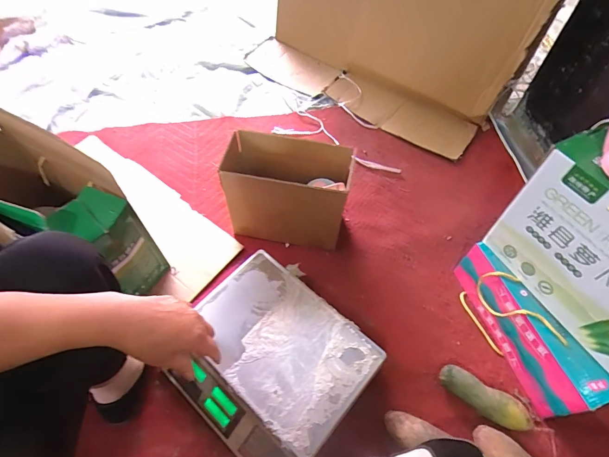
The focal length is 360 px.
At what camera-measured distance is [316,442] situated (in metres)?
0.590

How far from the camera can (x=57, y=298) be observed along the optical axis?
34.9 cm

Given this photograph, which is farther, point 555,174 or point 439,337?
point 439,337

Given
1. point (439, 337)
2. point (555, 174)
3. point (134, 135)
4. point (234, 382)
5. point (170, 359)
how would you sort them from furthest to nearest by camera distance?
point (134, 135) > point (439, 337) > point (234, 382) > point (555, 174) > point (170, 359)

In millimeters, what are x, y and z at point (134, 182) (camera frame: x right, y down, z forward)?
(-486, -130, 1028)

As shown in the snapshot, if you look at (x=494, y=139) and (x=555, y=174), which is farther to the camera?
(x=494, y=139)

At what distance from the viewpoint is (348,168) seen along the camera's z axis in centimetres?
81.8

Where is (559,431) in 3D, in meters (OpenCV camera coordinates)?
(0.486, 0.387, 0.687)

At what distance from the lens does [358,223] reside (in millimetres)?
956

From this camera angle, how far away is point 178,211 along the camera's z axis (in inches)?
37.87

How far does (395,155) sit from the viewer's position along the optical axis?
1091 millimetres

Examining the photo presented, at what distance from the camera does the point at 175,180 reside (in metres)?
1.035

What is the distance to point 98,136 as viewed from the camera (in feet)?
3.644

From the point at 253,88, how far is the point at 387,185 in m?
0.628

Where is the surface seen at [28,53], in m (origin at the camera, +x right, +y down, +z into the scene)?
(-1.103, -0.700, 1.437)

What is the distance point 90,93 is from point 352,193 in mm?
985

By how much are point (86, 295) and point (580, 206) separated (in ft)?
2.231

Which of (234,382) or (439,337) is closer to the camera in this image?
(234,382)

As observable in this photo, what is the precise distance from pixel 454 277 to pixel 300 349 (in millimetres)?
426

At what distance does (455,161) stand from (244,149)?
0.649 meters

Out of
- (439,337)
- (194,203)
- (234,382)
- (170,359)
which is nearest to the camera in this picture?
(170,359)

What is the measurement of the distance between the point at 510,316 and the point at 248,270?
0.529 metres

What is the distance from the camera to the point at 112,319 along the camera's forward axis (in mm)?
343
